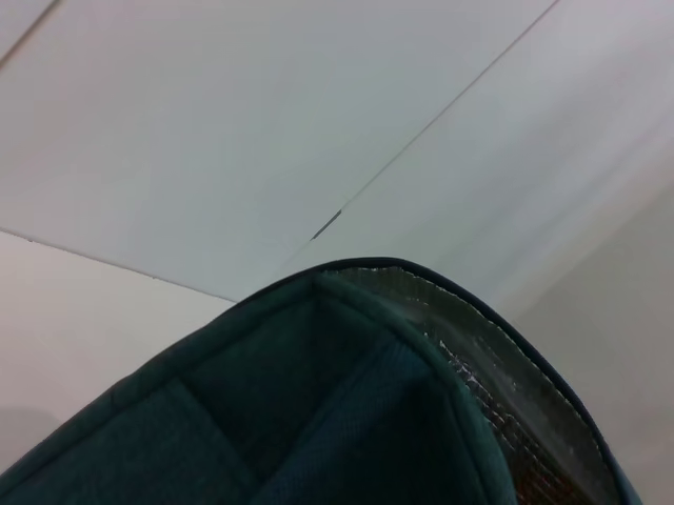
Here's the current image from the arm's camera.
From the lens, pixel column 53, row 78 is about 35.2 cm away.
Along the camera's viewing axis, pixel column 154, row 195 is 47.1 cm out.
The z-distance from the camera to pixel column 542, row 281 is 154.5 cm.
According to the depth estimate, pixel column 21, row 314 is 37.2 cm from the camera.
